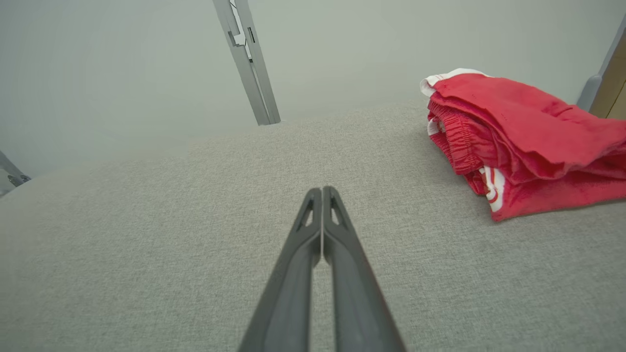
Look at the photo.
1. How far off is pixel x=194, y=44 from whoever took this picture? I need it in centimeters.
62.5 centimetres
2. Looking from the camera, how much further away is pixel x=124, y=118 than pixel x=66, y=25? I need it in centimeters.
16.5 centimetres
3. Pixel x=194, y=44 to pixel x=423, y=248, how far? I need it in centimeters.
70.9 centimetres
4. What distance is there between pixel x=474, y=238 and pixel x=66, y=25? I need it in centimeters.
97.2 centimetres
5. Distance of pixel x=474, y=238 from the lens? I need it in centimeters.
19.8 centimetres
